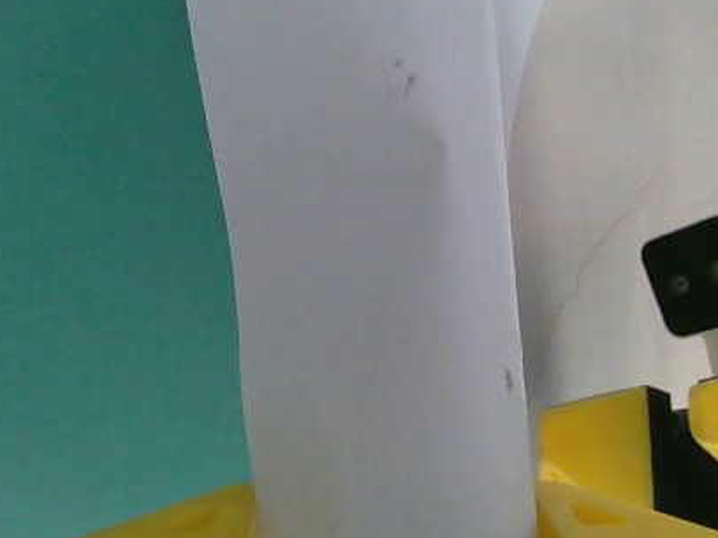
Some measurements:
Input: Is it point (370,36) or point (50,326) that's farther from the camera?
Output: Point (50,326) is the farther one.
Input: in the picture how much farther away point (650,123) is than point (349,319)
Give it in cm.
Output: Point (650,123) is farther by 30.2 cm.
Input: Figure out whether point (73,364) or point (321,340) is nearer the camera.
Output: The closer one is point (321,340).
